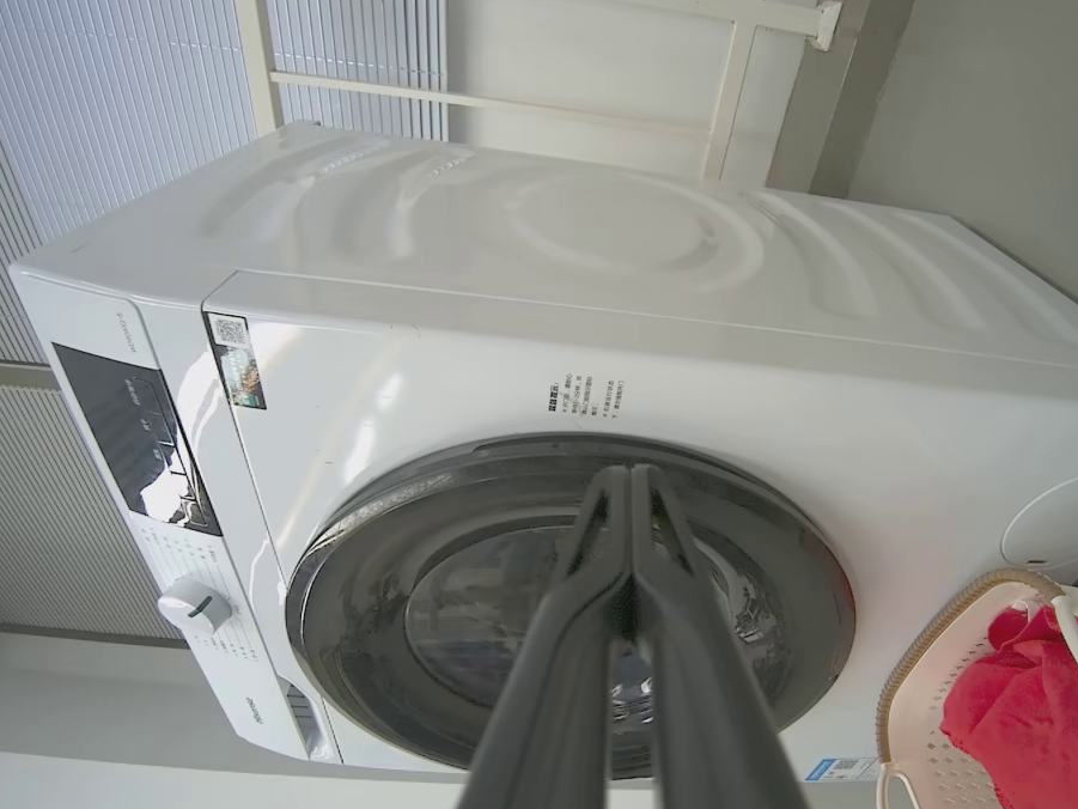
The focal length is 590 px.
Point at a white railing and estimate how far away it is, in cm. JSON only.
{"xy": [742, 5], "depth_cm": 100.0}
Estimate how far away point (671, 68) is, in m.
1.093
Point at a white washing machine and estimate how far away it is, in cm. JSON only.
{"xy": [381, 328], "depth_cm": 34.5}
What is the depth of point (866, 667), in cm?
56.9
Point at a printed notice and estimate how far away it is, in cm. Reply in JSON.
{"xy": [583, 394], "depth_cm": 37.1}
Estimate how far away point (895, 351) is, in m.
0.390
